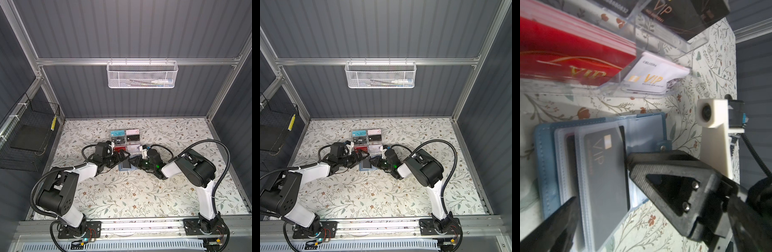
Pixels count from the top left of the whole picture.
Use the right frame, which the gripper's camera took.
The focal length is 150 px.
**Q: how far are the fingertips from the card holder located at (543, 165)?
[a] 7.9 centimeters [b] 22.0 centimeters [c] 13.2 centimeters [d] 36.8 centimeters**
[a] 7.9 centimeters

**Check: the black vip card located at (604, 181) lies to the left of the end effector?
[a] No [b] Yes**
[b] Yes

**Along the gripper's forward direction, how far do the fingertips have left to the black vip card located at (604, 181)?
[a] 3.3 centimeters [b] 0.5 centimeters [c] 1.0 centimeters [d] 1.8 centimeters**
[a] 3.3 centimeters

